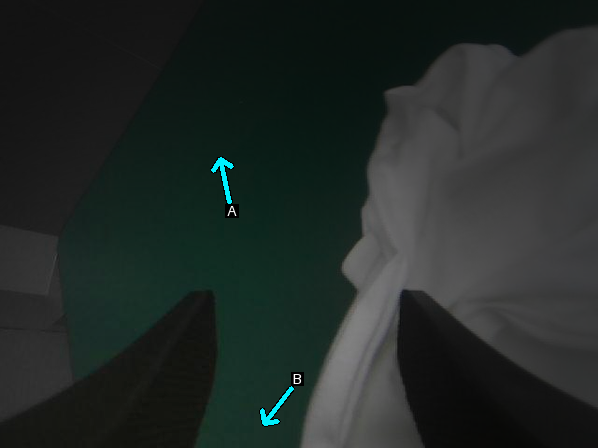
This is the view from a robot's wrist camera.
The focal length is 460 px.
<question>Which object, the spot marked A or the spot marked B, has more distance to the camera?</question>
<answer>The spot marked A</answer>
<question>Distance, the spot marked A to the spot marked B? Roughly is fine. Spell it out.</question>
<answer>Two hundred eight millimetres</answer>
